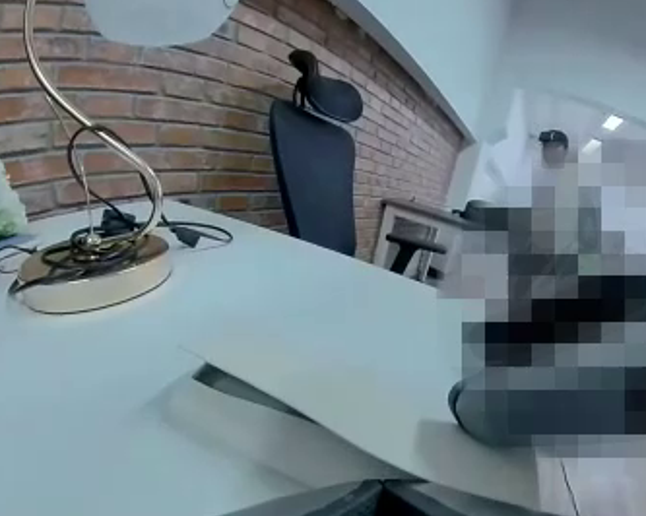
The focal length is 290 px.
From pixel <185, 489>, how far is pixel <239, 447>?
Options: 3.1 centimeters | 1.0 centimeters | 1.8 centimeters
3.1 centimeters
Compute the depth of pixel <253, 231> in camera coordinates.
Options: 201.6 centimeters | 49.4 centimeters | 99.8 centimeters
49.4 centimeters
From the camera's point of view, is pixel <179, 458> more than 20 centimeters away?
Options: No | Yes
No
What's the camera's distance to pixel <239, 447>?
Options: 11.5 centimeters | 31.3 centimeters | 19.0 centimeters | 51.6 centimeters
11.5 centimeters
